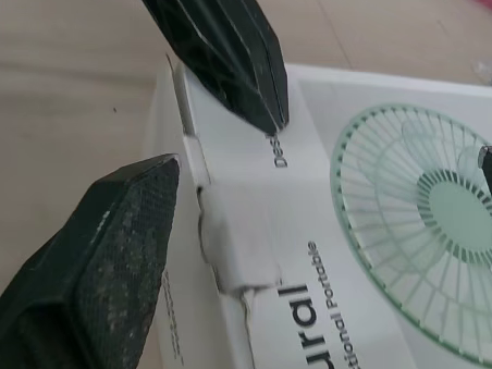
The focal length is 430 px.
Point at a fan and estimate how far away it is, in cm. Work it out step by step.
Position in the image: (410, 194)
Endpoints: (389, 105), (469, 359)
Size in pixels = sqrt((469 - 389)**2 + (359 - 105)**2) = 266 px
Actual size ~ 9.4 cm
Distance = focal length * actual size / size in pixels = 430 * 9.4 / 266 = 15.2 cm
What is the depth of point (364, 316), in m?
0.11
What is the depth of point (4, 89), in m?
0.20
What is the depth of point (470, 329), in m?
0.12
